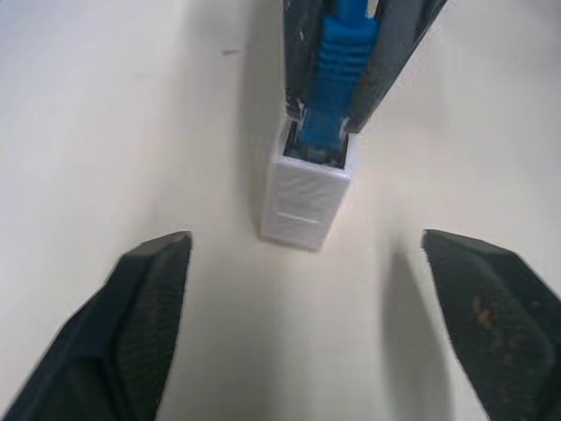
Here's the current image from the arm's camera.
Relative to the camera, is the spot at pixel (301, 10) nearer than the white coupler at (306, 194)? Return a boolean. True
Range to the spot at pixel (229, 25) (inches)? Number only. 6.0
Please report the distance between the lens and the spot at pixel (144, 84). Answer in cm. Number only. 13.5
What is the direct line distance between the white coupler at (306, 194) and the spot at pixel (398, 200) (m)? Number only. 0.041
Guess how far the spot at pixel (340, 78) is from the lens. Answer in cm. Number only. 7.4
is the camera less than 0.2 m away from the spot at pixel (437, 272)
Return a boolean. True
